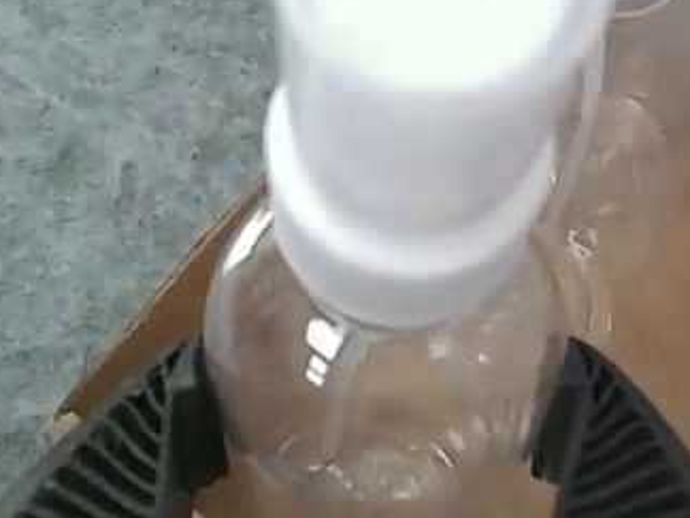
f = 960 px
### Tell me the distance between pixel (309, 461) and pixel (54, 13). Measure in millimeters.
185

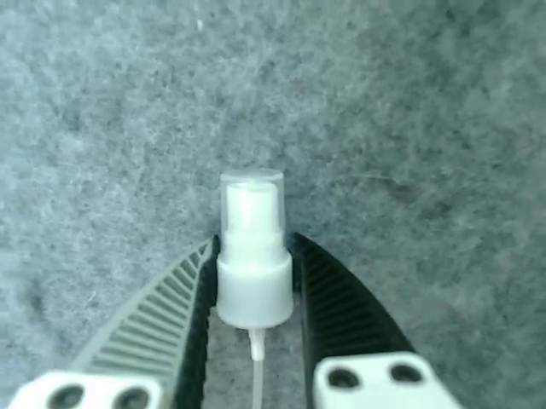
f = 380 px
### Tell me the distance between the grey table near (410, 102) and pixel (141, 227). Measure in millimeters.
87

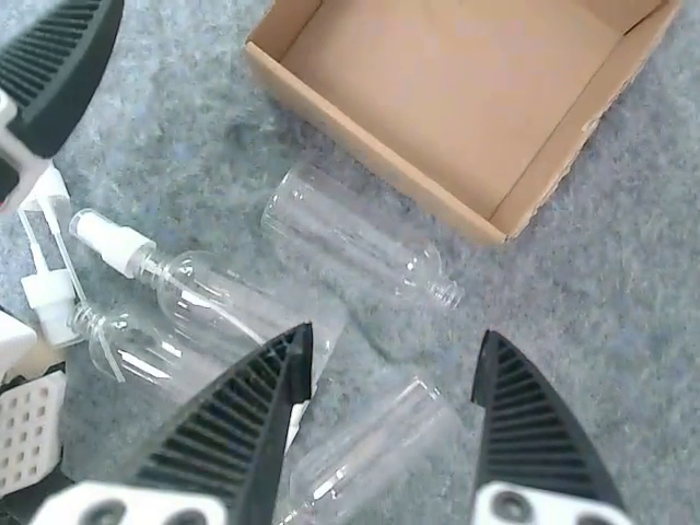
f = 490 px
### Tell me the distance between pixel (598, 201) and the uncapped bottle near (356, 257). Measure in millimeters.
144

